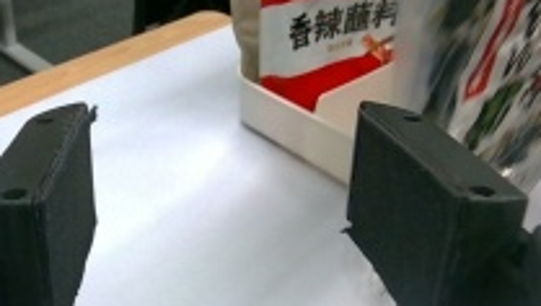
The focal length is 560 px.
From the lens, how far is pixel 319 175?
46.4cm

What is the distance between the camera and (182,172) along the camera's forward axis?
444 millimetres

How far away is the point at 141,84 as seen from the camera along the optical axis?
0.543 meters

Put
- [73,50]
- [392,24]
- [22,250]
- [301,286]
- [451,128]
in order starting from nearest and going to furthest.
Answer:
[22,250] < [451,128] < [301,286] < [392,24] < [73,50]

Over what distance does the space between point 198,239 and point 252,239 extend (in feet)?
0.126

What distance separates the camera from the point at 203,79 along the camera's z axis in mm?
570

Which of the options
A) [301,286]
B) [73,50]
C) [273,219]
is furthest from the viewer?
[73,50]

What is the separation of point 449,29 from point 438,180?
0.105m

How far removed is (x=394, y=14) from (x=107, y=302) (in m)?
0.332

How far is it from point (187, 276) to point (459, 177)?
293mm

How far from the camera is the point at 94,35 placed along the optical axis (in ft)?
6.663

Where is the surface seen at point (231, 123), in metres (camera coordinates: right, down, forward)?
(-0.037, -0.026, 0.511)

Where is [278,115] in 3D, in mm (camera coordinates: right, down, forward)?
(4, -30, 461)

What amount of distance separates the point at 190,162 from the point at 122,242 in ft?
0.345

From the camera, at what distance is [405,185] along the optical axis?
95 mm

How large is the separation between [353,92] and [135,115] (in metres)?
0.190

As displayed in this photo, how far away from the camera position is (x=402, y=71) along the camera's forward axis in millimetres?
177

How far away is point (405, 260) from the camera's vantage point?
94 mm

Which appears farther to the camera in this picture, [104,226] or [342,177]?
[342,177]

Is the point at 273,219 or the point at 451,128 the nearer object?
the point at 451,128

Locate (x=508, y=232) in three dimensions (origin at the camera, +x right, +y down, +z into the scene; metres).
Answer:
(0.033, 0.011, 0.083)

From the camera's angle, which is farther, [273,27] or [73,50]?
[73,50]

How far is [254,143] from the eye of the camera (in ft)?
1.602
